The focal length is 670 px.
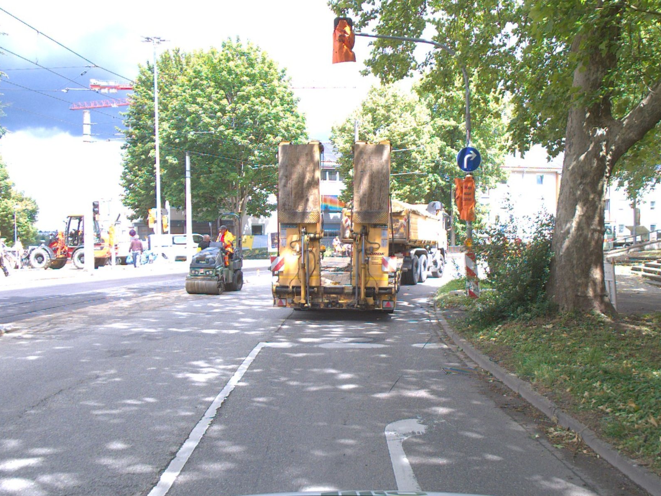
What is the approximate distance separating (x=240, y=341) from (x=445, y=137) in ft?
190

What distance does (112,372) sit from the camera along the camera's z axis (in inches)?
321

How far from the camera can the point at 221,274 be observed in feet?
63.9

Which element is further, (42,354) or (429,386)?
(42,354)

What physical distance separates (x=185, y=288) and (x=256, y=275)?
23.9 ft

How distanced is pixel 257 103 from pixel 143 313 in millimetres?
29923

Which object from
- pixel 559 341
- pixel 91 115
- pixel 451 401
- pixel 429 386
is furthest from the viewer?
pixel 91 115

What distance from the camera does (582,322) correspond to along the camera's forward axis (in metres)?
9.50

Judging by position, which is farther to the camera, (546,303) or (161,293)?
(161,293)

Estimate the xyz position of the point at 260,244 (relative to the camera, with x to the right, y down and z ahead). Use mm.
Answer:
(-5632, -224, 53359)

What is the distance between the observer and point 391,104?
53.9 meters

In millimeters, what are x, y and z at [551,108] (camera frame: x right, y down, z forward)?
(4142, -2481, 12419)

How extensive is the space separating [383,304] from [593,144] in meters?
5.15

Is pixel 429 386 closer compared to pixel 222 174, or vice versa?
pixel 429 386

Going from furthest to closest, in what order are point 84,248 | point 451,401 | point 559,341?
point 84,248
point 559,341
point 451,401

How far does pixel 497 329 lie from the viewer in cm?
1004

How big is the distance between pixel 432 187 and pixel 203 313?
1832 inches

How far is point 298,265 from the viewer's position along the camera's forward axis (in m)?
13.3

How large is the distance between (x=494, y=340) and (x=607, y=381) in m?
3.24

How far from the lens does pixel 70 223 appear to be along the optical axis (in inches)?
1320

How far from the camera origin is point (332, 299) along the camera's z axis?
13375 mm

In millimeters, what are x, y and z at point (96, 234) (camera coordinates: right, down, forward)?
(-10291, -550, 29415)

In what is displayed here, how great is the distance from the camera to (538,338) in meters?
8.97
